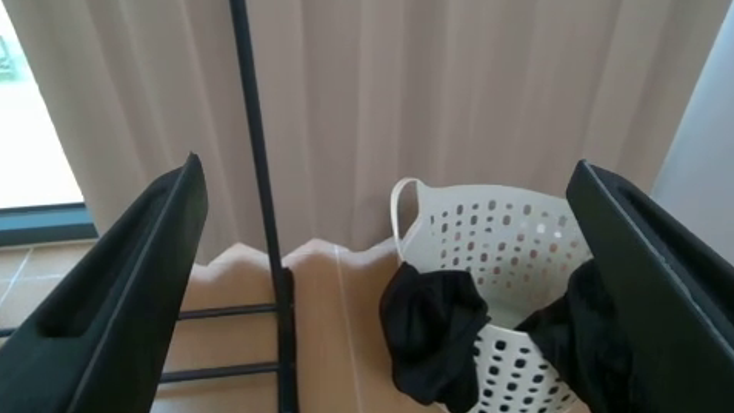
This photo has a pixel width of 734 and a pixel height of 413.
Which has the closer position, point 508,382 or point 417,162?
point 508,382

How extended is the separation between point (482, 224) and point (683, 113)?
0.557 m

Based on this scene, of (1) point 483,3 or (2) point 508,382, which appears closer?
(2) point 508,382

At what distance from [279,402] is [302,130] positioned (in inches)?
22.41

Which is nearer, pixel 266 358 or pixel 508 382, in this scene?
pixel 508 382

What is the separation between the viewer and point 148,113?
102.3 centimetres

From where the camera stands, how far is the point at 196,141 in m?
1.082

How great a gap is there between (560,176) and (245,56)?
84.7 centimetres

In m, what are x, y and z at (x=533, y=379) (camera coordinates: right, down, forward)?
(0.252, 0.263, 0.768)

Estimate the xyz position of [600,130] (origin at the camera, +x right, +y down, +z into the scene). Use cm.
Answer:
(57.0, -18.6, 123.2)

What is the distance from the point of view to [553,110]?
118.4 centimetres

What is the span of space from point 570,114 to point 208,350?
0.984m

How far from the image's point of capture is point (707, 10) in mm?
1044

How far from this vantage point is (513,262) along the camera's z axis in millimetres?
1070

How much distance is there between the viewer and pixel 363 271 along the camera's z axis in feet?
4.211

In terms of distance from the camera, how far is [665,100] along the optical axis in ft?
3.876

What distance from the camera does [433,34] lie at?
1.048 metres

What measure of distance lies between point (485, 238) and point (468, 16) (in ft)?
1.535

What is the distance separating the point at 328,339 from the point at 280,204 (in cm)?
32.9

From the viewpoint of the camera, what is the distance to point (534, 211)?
1.013 meters

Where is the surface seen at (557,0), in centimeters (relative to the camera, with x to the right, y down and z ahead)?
(40.6, -43.8, 106.8)
